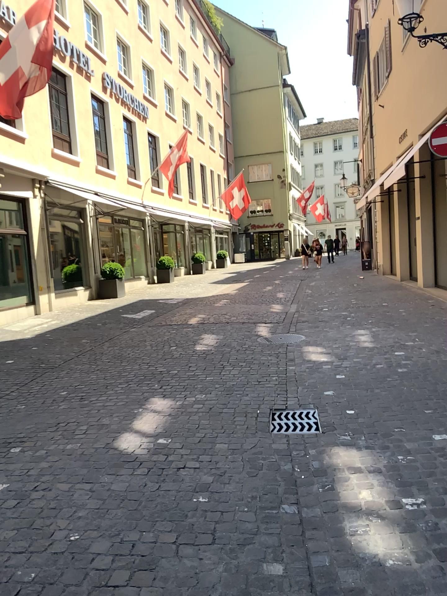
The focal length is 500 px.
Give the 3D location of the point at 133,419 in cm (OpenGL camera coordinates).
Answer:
(-74, -99, -401)

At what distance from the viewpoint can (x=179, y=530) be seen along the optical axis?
2365 millimetres

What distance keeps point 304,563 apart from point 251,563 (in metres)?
0.23

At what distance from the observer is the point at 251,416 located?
3.97 m

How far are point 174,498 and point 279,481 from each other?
0.60 meters

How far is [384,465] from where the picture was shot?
116 inches

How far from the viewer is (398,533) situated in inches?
88.7

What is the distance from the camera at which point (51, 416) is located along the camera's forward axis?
13.7 feet

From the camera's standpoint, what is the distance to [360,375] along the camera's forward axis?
4.87m

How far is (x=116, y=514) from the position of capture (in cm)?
254

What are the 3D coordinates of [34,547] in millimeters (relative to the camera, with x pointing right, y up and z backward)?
(-869, -1151, -2281)

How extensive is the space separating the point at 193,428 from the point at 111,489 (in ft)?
3.34

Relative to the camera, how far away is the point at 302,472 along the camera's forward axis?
2.94 meters

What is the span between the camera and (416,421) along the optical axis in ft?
11.8

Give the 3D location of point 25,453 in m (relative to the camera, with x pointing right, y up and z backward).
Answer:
(-1.37, -1.09, -3.42)
